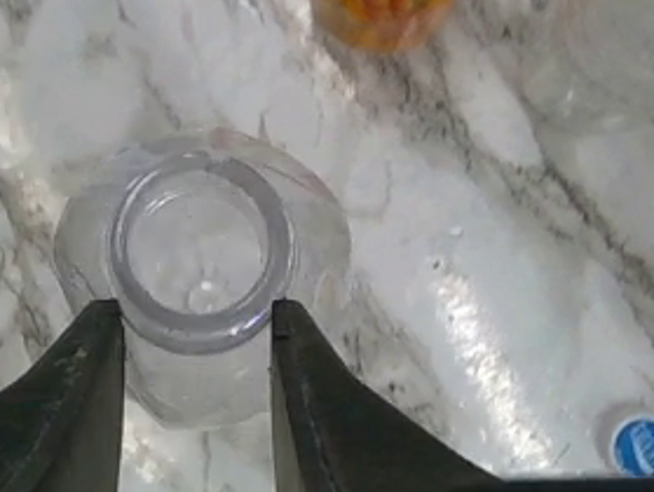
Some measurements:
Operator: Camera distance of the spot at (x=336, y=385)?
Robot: 10.5 cm
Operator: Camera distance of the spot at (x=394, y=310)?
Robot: 41.3 cm
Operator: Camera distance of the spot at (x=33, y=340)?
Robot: 41.3 cm
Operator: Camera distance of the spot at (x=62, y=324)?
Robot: 41.3 cm
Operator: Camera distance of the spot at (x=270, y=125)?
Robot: 41.3 cm
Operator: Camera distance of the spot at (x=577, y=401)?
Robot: 41.4 cm
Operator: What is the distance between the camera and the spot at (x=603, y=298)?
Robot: 41.4 cm
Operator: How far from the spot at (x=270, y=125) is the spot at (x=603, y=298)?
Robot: 16.4 cm
